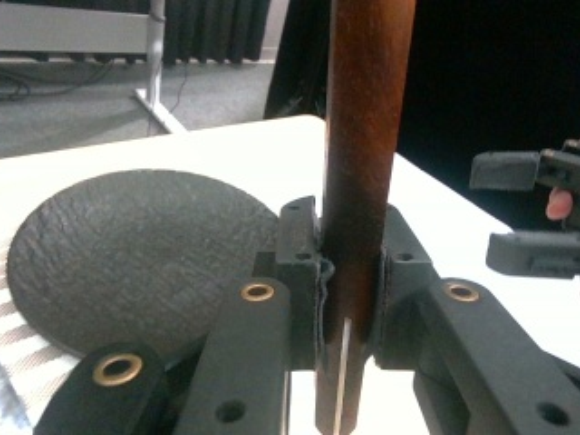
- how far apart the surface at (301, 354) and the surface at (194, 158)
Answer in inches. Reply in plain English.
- Roughly 16.2 inches in a straight line.
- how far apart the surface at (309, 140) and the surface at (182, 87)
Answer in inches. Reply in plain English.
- Roughly 67.5 inches in a straight line.
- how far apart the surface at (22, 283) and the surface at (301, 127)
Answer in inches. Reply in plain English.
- Roughly 18.6 inches in a straight line.
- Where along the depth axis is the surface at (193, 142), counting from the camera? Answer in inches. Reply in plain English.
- That's 19.9 inches.
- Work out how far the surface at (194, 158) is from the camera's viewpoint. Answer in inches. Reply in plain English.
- It's about 18.4 inches away.
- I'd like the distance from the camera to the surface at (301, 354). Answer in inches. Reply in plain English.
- 3.2 inches.
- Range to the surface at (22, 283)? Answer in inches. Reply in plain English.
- I'd estimate 9.9 inches.
